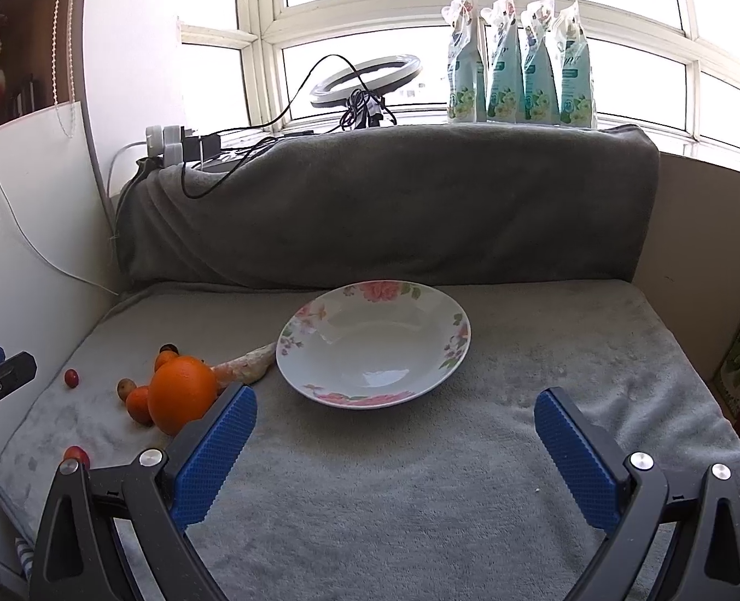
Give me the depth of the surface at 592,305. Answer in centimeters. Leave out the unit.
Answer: 33.0
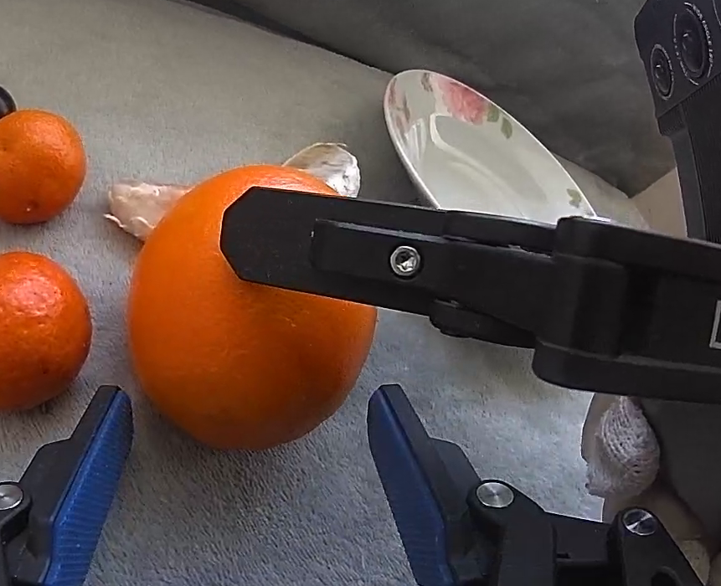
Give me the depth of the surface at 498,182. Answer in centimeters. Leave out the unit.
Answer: 32.1
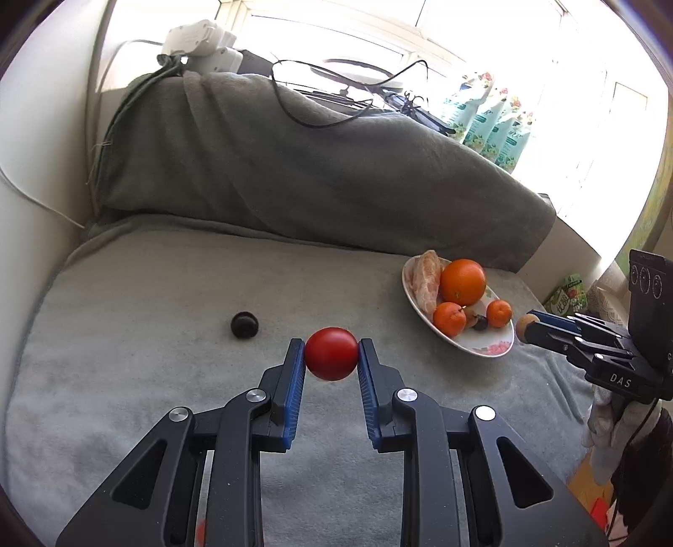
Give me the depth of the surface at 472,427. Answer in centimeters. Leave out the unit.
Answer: 6.1
